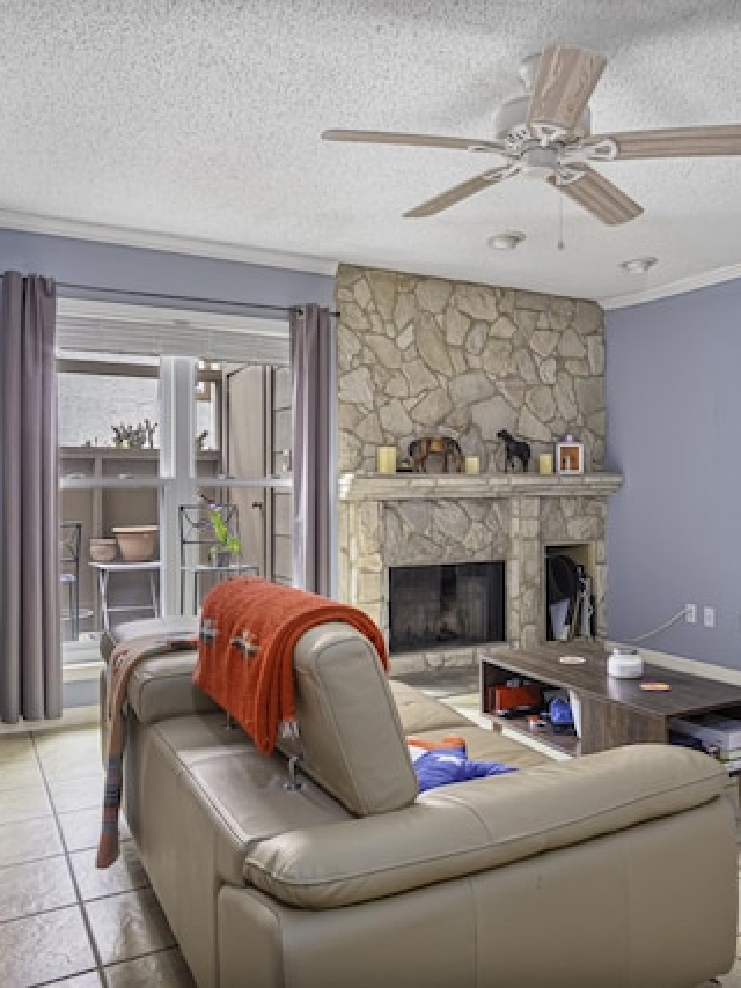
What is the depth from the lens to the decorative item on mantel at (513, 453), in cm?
536.3
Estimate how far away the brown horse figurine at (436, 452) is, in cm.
500.0
